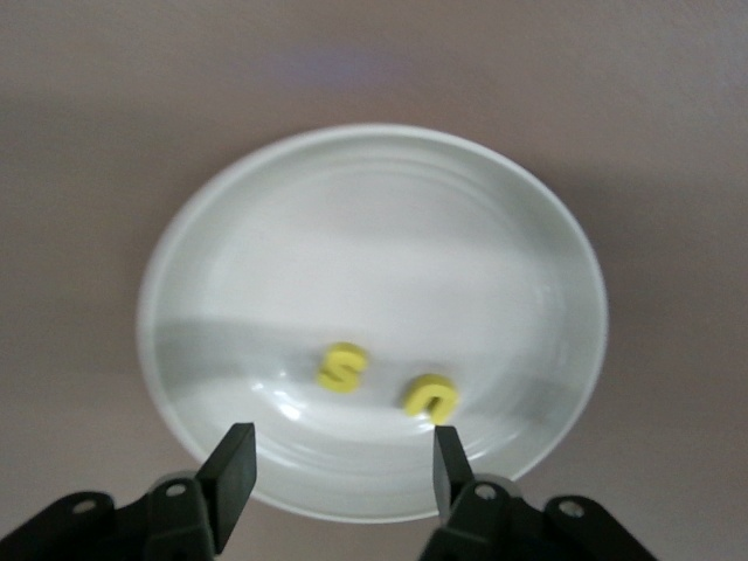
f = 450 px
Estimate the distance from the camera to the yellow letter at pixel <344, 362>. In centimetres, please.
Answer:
Roughly 21.1 cm
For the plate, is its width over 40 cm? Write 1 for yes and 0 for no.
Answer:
0
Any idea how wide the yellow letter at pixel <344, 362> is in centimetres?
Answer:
Roughly 1.7 cm
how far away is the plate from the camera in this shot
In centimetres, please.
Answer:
Roughly 19.3 cm
